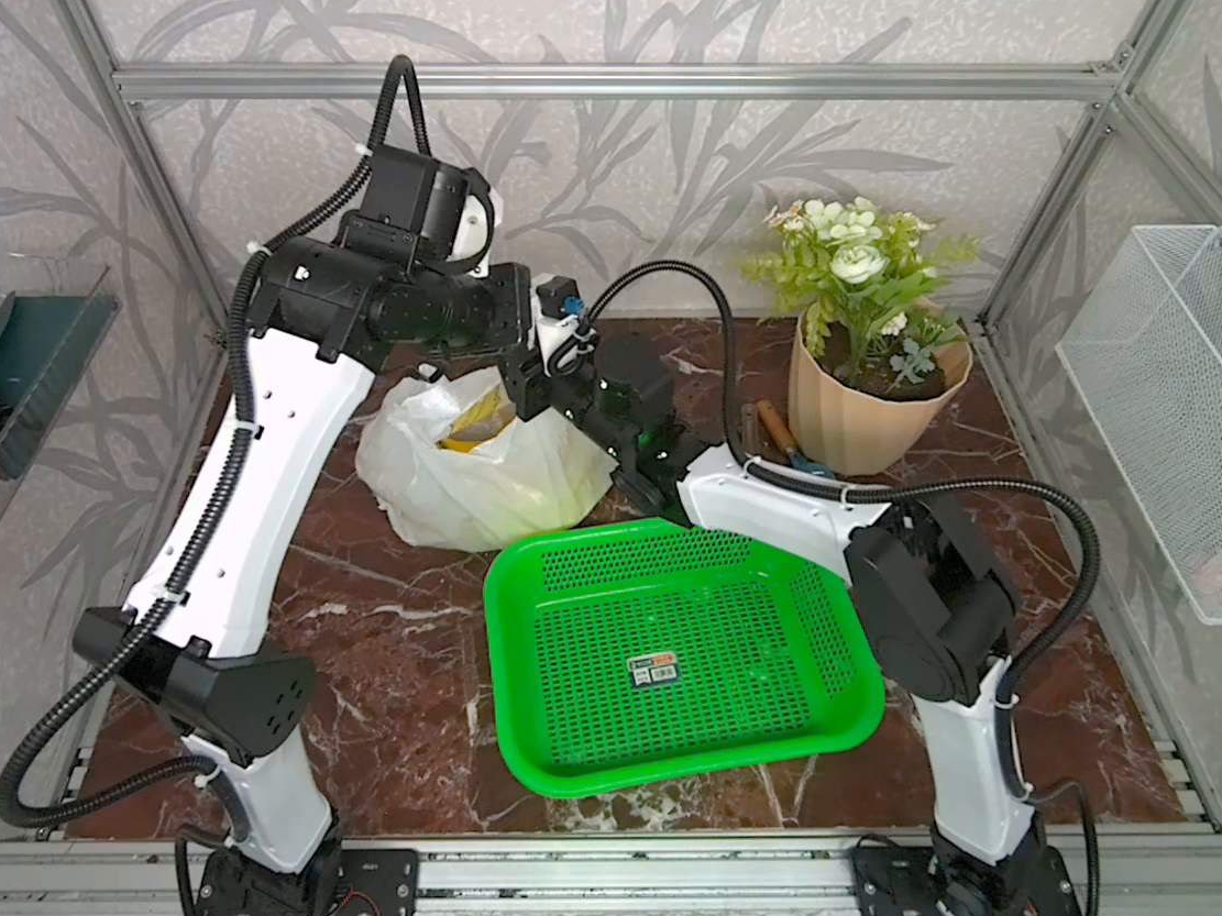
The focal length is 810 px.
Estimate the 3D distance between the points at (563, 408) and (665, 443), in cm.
10.9
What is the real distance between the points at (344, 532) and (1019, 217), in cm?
101.3
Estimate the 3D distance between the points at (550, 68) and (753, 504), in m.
0.604
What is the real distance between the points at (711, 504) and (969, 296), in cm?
79.7
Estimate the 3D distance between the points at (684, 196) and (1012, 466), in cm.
56.4
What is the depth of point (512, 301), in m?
0.617
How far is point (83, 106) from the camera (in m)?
0.933
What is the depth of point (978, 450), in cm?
107.9
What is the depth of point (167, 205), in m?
1.069
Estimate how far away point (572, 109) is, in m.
1.013
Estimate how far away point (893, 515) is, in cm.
56.6
